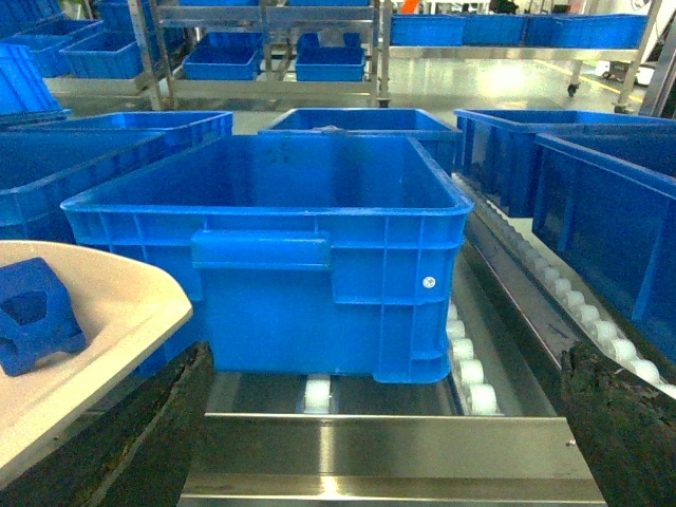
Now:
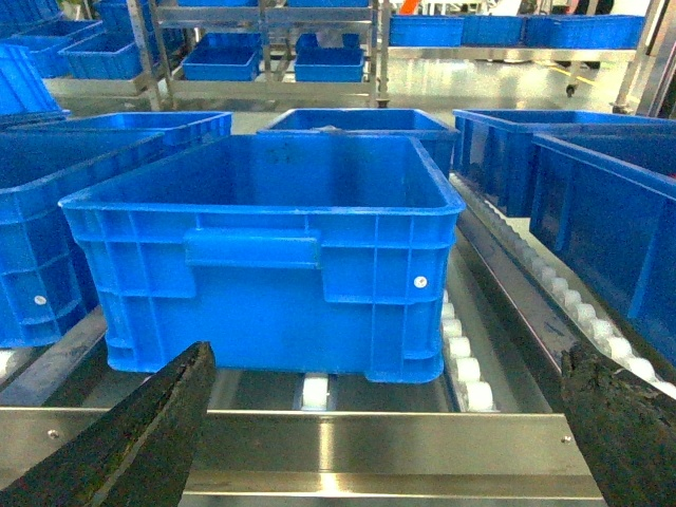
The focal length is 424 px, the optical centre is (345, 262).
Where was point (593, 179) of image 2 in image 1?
[596, 179]
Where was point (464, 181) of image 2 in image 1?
[466, 181]
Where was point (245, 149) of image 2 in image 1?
[247, 149]
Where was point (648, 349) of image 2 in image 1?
[652, 351]
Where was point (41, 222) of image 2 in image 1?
[42, 223]
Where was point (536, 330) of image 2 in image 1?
[539, 331]
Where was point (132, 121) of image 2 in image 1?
[133, 121]
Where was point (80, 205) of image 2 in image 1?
[83, 207]
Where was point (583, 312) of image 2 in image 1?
[587, 313]
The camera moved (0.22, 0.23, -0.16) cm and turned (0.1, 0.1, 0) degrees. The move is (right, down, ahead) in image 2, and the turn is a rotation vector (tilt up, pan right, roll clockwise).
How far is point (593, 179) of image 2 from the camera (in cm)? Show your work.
Same point in image 1: (596, 179)
Lens distortion: small
With the camera's turn undone = (596, 179) rotated by (-0.1, -0.1, 0) degrees = (595, 180)
Disparity in x = 595 - 593 = 2 px, too small to triangulate
Depth by eye ≈ 55.0 cm
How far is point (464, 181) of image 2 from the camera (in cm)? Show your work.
Same point in image 1: (466, 181)
Lens distortion: small
With the camera's turn undone = (466, 181) rotated by (-0.1, -0.1, 0) degrees = (465, 182)
Disparity in x = 465 - 464 = 1 px, too small to triangulate
Depth by eye ≈ 105.8 cm
